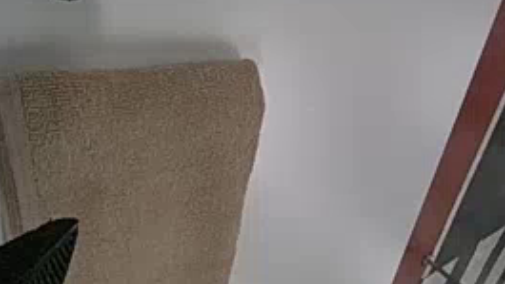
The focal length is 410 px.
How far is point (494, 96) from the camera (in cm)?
276.6
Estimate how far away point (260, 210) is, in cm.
39.6
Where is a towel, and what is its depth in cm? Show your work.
Pixel: (138, 166)
Opposite edges: (4, 212), (245, 197)
Size in pixels = sqrt((245 - 4)^2 + (212 - 197)^2) = 241 px
True size: about 16.8 cm
Distance = focal length * true size / size in pixels = 410 * 16.8 / 241 = 28.6 cm
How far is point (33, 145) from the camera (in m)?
0.221
